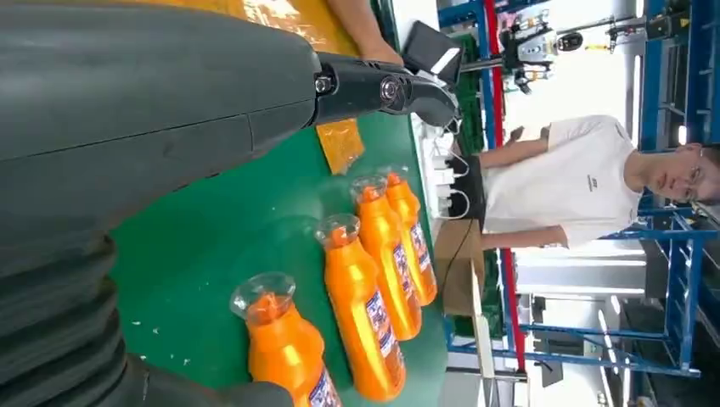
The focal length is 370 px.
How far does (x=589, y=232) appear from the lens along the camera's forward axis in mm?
1306

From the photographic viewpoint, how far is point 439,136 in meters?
1.114

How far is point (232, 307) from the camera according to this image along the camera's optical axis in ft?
1.105

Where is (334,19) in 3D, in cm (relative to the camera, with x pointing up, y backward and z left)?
(30.8, -60.0, 5.3)

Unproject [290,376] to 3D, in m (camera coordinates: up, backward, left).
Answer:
(-0.157, -0.332, 0.069)

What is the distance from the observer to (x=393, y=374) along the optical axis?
52.3 cm

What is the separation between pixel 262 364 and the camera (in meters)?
0.333

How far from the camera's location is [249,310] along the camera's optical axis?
1.089 feet

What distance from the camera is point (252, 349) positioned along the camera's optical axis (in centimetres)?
33.9

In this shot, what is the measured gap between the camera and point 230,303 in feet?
1.109

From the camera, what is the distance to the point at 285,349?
1.095 feet
